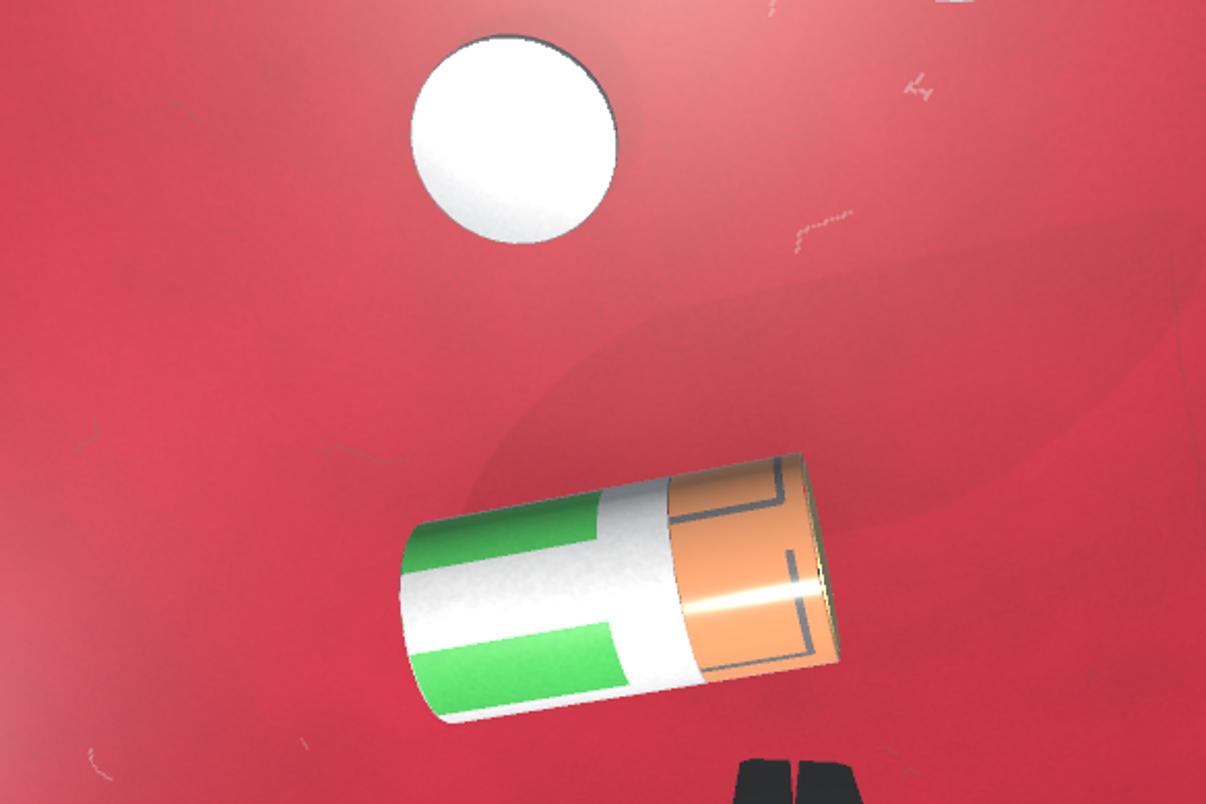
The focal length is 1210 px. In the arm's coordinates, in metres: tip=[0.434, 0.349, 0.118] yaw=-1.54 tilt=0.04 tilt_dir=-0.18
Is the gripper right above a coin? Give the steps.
Coin: at (515, 139)
Where the gripper would land: (783, 669)
Gap right in the image ≈ -0.032 m
Gap up in the image ≈ 0.060 m
Image right, in the arm's axes = (cos(yaw), sin(yaw)) = (cos(-1.54), sin(-1.54)) = (0.031, -1.000)
Image up, in the arm's axes = (-sin(yaw), cos(yaw)) = (1.000, 0.031)
Move = gap right × image right + gap up × image up = -0.032 × (0.031, -1.000) + 0.060 × (1.000, 0.031) = (0.059, 0.034) m
Target = tip + move = (0.434, 0.349) + (0.059, 0.034) = (0.493, 0.383) m
Distance to move = √(0.059² + 0.034²) = 0.068 m
Lined up (within 0.02 m)? 0.068 ≥ 0.02, so no
